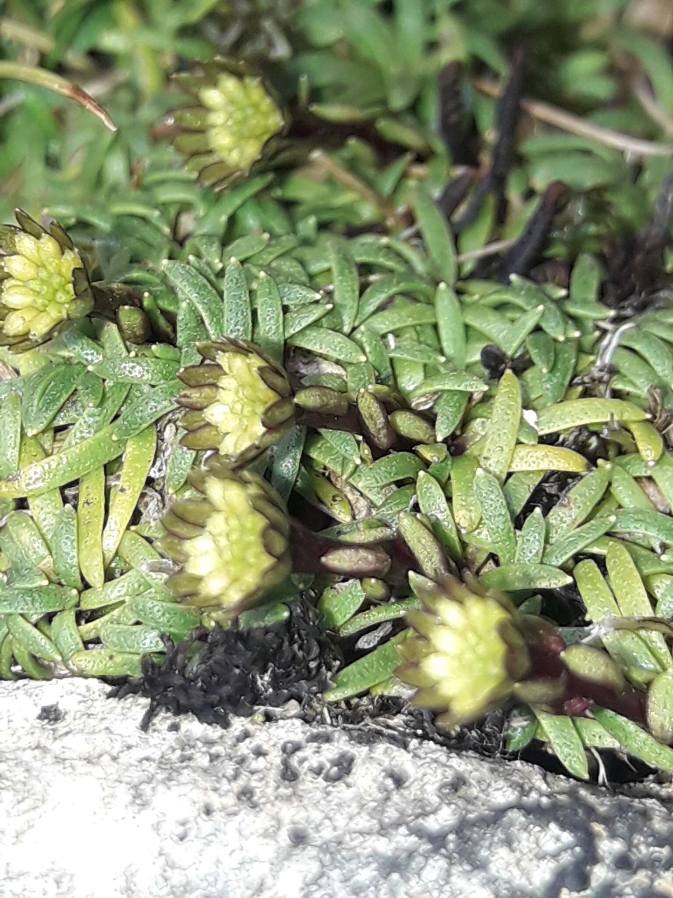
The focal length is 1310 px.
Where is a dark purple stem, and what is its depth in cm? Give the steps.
Position in the image: (582, 686)
Edge pixels: (529, 651), (645, 719)
Apparent size = √((645 − 529)² + (719 − 651)²) = 134 px
True size ≈ 1.1 cm
Depth = focal length × true size ÷ apparent size = 1310 × 1.1 ÷ 134 = 10.8 cm
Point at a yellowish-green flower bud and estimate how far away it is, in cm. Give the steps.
Position in the image: (228, 541)
Edge pixels: (221, 617), (233, 473)
Apparent size = √((233 − 221)² + (617 − 473)²) = 144 px
True size ≈ 1.1 cm
Depth = focal length × true size ÷ apparent size = 1310 × 1.1 ÷ 144 = 10.0 cm
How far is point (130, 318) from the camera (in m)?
0.120
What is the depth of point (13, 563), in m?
0.118
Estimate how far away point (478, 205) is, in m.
0.143
